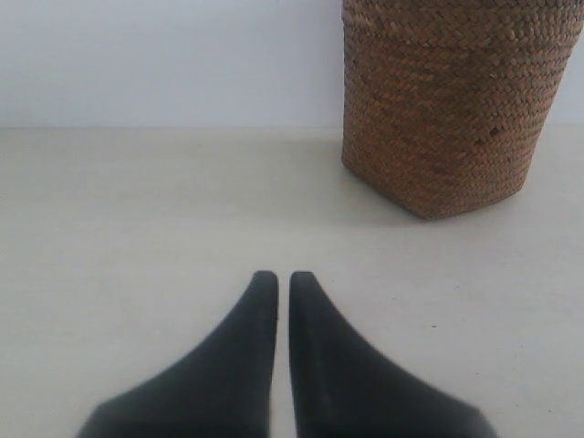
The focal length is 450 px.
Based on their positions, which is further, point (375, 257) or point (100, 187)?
point (100, 187)

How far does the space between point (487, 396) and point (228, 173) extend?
37.5 cm

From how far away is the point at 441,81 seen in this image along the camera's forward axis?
393 millimetres

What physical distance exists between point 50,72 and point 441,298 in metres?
0.582

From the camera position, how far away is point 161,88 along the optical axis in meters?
0.648

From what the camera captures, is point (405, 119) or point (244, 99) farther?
point (244, 99)

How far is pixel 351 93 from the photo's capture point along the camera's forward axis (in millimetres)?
483

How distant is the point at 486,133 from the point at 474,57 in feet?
0.248

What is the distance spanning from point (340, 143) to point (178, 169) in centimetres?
23.3

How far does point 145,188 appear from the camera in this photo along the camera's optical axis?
534 mm

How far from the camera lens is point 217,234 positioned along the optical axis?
460mm

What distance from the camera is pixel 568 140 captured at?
2.172ft

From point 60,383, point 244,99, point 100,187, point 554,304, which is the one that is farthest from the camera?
point 244,99

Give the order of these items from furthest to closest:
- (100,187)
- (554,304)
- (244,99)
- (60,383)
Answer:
(244,99) > (100,187) > (554,304) > (60,383)

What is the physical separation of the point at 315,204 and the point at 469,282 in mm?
183

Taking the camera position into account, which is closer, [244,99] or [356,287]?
[356,287]

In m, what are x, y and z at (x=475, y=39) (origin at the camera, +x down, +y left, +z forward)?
(-0.128, -0.149, 0.365)

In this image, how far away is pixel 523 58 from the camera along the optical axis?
1.231 ft

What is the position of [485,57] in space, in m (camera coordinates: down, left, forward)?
(-0.116, -0.160, 0.371)

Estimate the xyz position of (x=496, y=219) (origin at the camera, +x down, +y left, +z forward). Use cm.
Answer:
(2.3, -22.5, 49.2)

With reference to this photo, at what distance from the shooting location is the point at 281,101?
0.665 meters

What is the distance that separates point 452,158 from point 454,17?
0.132 metres

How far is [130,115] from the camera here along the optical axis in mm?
672
